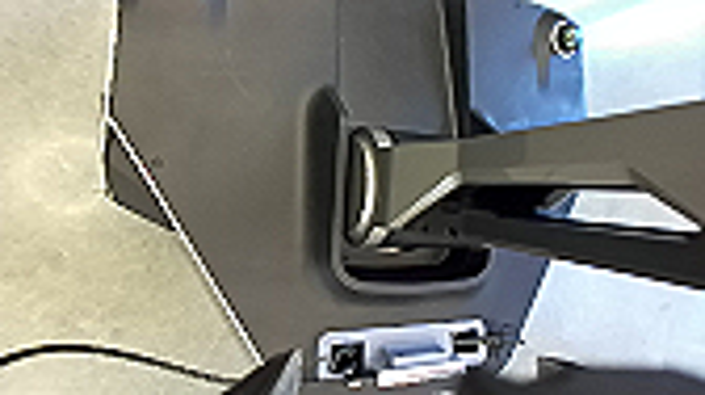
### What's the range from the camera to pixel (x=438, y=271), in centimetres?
48.0

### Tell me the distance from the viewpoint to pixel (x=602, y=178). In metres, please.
0.189

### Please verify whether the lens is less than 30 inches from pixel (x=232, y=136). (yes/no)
Yes.

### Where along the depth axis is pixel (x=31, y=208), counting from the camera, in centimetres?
59.8

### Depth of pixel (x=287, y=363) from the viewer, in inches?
4.2

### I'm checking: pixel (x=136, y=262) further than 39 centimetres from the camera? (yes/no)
Yes.

